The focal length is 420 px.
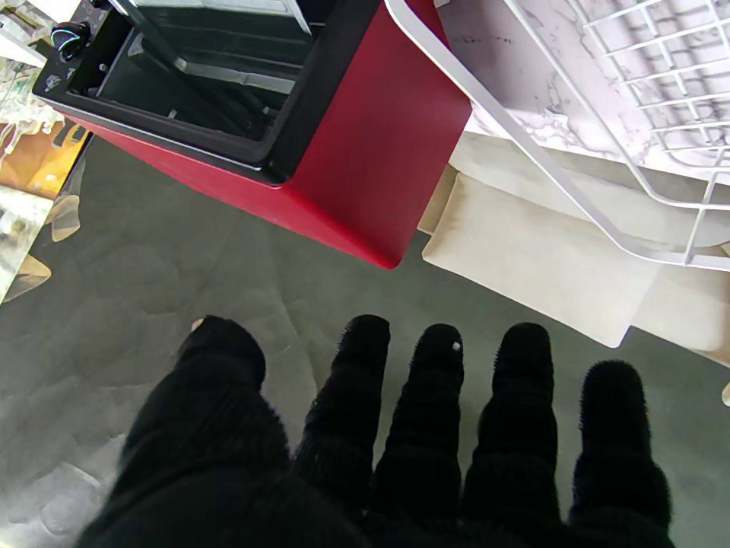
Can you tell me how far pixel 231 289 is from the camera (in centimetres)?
77.1

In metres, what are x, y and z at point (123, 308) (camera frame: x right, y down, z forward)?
(-0.461, 0.068, 0.839)

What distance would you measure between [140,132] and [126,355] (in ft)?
2.048

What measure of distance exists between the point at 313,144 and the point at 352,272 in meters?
0.451

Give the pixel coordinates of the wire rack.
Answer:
[683, 99]

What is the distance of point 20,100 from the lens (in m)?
1.741

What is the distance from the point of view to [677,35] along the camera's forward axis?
245mm

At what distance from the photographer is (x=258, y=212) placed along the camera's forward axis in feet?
1.420

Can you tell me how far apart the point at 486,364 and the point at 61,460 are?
0.795 meters

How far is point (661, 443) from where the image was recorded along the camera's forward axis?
0.462 metres

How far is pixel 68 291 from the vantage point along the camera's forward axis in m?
0.892

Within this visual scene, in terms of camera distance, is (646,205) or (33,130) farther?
(33,130)

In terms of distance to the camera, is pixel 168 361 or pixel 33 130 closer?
pixel 168 361

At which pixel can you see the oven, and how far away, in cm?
(349, 129), 27.5 cm

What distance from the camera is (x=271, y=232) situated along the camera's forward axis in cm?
77.1

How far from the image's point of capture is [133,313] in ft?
2.718

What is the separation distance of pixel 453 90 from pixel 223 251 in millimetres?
563

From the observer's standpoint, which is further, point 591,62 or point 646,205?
point 646,205

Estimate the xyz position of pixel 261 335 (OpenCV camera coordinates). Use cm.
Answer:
(-17.6, 10.7, 73.2)
